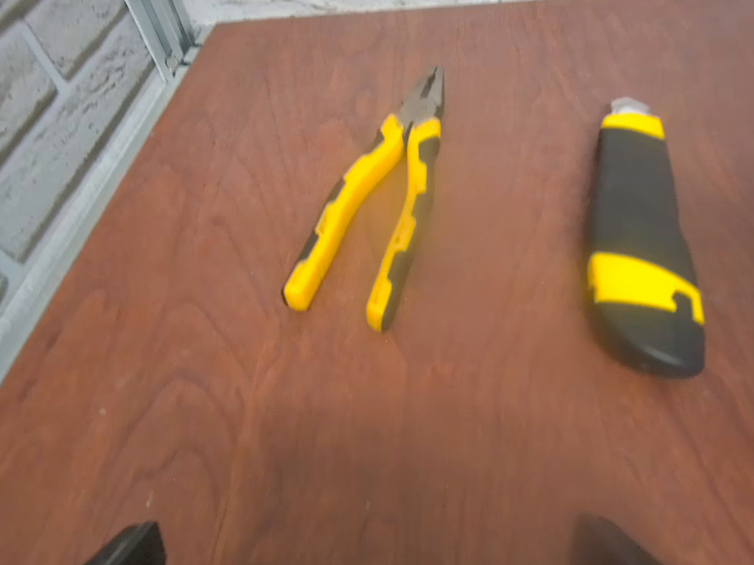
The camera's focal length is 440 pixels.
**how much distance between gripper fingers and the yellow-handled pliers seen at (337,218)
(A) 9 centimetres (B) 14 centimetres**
(B) 14 centimetres

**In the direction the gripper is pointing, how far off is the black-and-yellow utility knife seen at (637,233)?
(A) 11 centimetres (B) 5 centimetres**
(A) 11 centimetres

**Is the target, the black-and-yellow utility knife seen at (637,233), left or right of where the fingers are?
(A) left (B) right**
(B) right

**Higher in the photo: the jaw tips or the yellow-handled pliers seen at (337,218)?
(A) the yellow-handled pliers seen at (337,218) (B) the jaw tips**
(A) the yellow-handled pliers seen at (337,218)

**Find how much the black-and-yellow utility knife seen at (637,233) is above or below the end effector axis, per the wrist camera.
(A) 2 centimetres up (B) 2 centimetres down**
(A) 2 centimetres up

